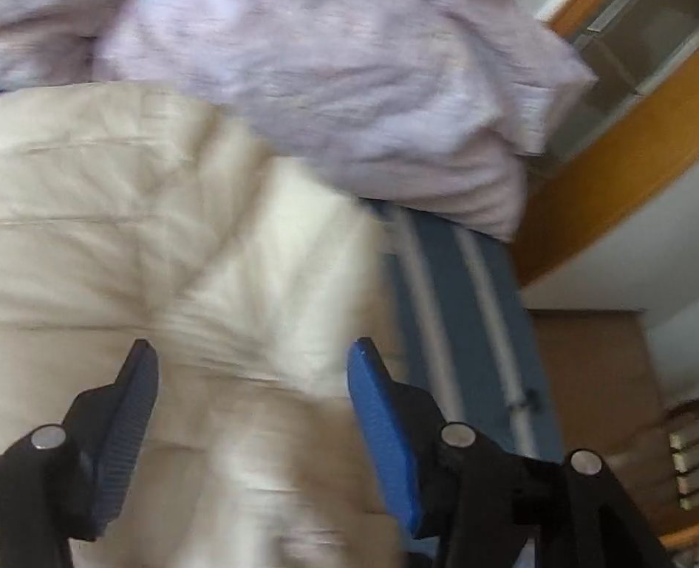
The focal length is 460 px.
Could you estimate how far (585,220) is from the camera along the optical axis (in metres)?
1.387

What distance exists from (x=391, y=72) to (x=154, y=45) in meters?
0.217

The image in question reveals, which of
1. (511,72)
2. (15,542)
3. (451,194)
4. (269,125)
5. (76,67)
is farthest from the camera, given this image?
(451,194)

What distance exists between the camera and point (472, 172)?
0.518m

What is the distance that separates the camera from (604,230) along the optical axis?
1.338 metres

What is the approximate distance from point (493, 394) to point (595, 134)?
1.235 metres

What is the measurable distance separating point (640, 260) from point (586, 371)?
0.617 meters

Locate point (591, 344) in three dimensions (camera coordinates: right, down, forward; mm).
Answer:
(1317, 346, 2180)

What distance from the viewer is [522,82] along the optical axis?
48.2 cm

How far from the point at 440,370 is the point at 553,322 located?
5.865ft

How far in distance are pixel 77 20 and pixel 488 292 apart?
566 millimetres

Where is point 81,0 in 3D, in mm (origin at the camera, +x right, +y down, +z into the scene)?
(-214, -238, 274)

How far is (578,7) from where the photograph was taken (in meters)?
0.541

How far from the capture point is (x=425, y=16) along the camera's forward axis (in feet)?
1.178

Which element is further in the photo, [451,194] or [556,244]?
[556,244]

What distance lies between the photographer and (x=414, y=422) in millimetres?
88

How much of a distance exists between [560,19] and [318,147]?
1.551ft

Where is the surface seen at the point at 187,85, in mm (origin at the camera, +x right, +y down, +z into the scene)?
(-138, -176, 353)

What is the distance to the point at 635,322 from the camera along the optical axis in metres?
2.754

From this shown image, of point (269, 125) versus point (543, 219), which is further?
point (543, 219)

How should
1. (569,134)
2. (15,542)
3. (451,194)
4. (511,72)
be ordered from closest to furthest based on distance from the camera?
(15,542) → (511,72) → (451,194) → (569,134)

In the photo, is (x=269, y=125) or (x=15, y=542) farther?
(x=269, y=125)

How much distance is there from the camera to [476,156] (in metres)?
0.504
